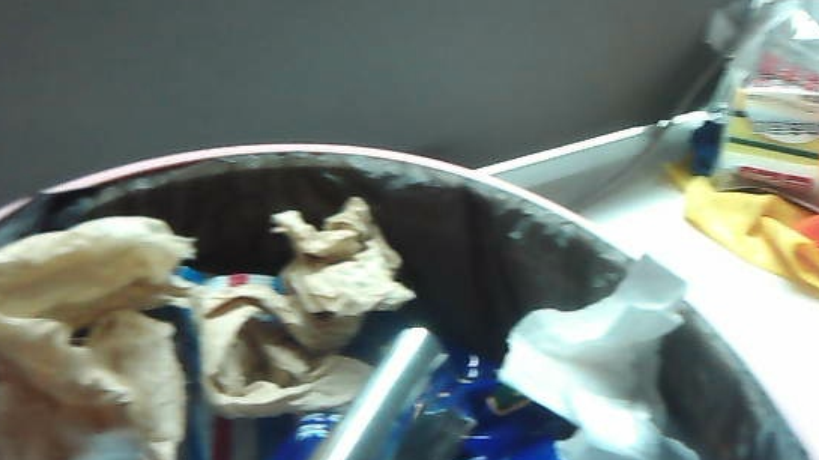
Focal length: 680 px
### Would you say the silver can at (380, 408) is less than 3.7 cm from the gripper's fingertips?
No

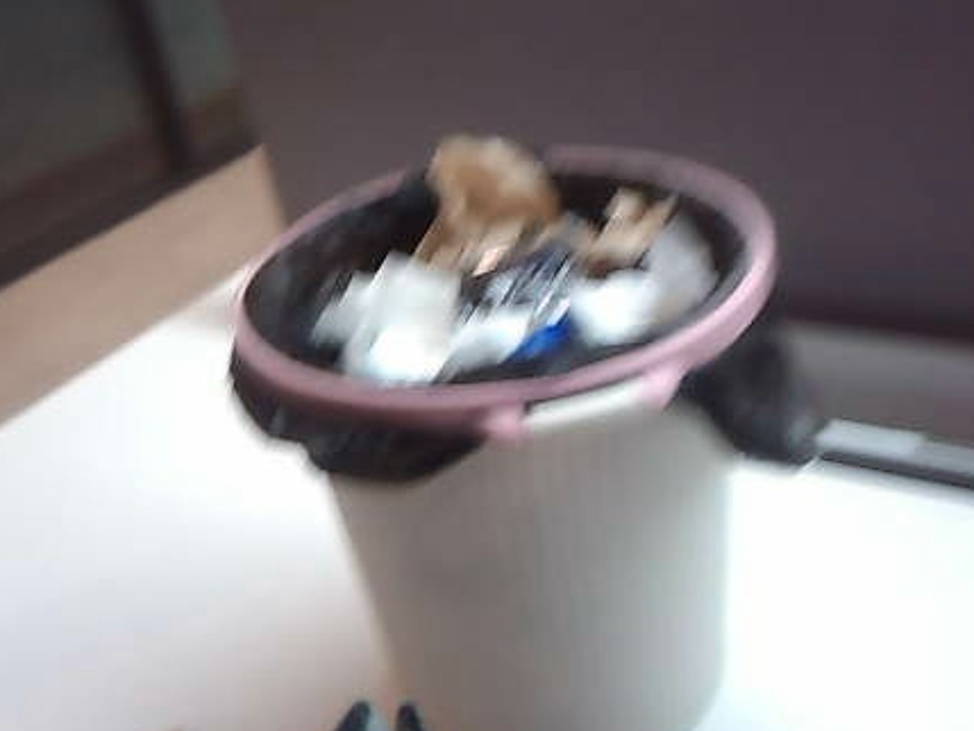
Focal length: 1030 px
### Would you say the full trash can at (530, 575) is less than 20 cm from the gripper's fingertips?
No

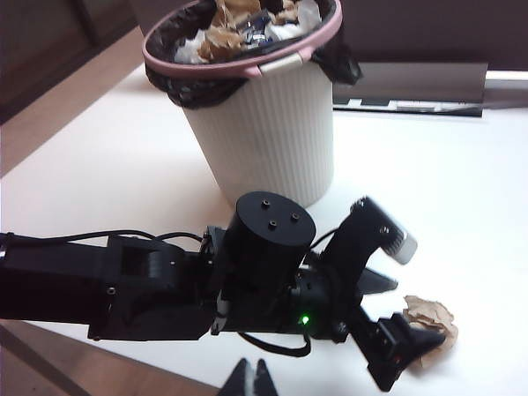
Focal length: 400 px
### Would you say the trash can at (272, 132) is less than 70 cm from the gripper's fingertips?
Yes

